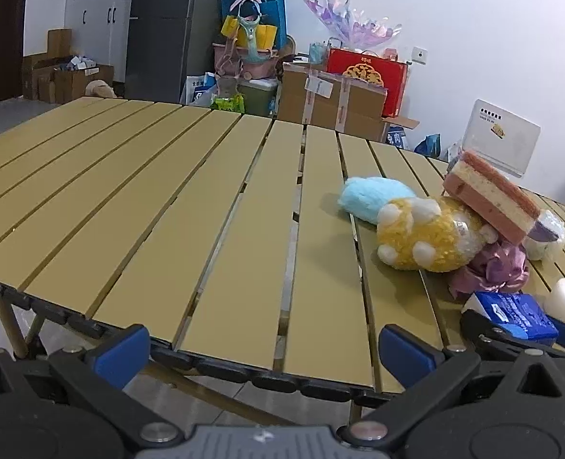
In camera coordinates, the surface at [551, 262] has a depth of 15 inches.
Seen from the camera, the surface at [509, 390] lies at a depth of 3 inches.
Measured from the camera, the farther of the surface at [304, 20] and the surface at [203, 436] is the surface at [304, 20].
